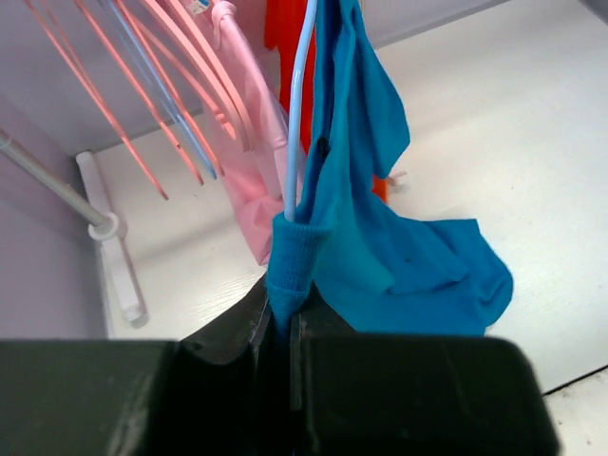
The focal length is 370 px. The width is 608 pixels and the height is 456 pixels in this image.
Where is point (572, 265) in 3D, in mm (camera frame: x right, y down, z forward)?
(416, 49, 561)

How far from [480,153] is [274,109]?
19.10 inches

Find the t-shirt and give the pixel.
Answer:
(380, 247)

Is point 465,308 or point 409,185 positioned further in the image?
point 409,185

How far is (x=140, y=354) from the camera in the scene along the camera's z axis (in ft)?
0.11

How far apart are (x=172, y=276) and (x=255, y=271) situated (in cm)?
14.4

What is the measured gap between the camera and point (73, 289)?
603mm

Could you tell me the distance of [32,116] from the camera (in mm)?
675

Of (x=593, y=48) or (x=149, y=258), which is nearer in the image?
(x=149, y=258)

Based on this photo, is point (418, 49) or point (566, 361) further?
point (418, 49)

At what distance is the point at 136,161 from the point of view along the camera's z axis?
740mm

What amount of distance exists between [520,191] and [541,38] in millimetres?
368

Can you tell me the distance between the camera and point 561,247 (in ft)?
1.88

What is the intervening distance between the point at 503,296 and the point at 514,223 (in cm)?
13.2

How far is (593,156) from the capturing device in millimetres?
629

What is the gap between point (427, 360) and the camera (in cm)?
3.2

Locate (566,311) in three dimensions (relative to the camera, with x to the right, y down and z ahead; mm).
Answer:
(390, 113, 536)

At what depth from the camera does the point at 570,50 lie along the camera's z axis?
724mm
